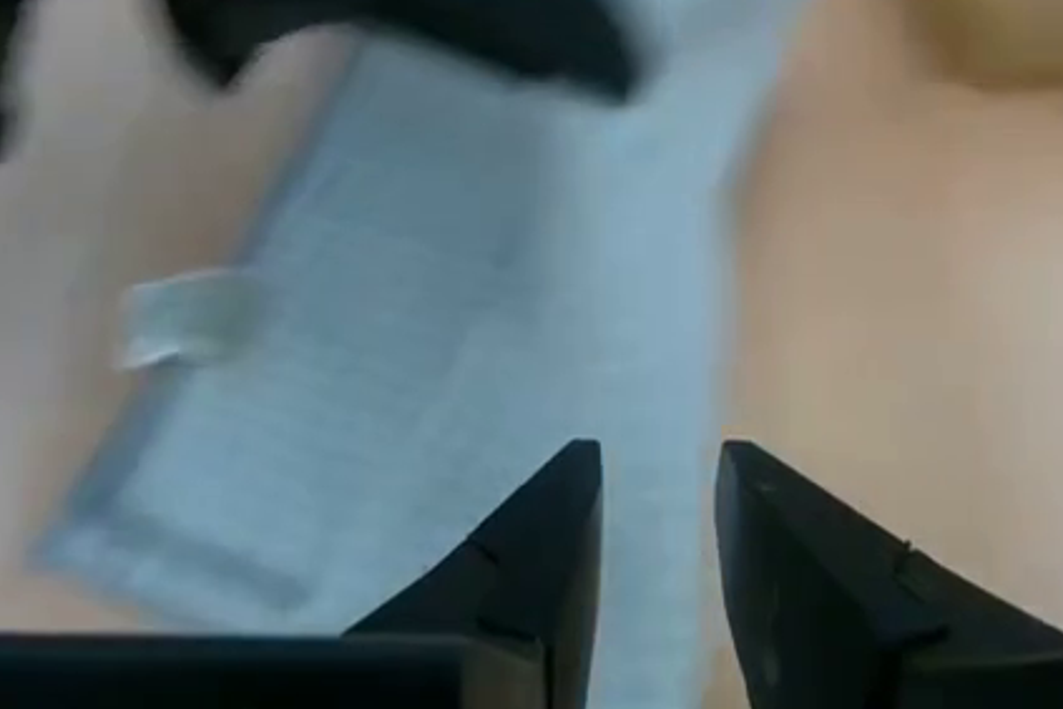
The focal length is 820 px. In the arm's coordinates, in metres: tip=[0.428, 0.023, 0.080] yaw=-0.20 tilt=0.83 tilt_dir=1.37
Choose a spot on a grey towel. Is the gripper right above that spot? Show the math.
Grey towel: pixel (458, 260)
Spot straight below the gripper: (636, 596)
Error right in the image ≈ -0.045 m
Error up in the image ≈ 0.086 m
Image right, in the arm's axes = (cos(yaw), sin(yaw)) = (cos(-0.20), sin(-0.20)) = (0.980, -0.199)
Image up, in the arm's axes = (-sin(yaw), cos(yaw)) = (0.199, 0.980)
Move = error right · image right + error up · image up = -0.045 · (0.980, -0.199) + 0.086 · (0.199, 0.980) = (-0.027, 0.093) m
Target = tip + move = (0.428, 0.023) + (-0.027, 0.093) = (0.401, 0.116) m
Distance to move = √((-0.027)² + 0.093²) = 0.097 m
Lined up (within 0.02 m)? 0.097 ≥ 0.02, so no
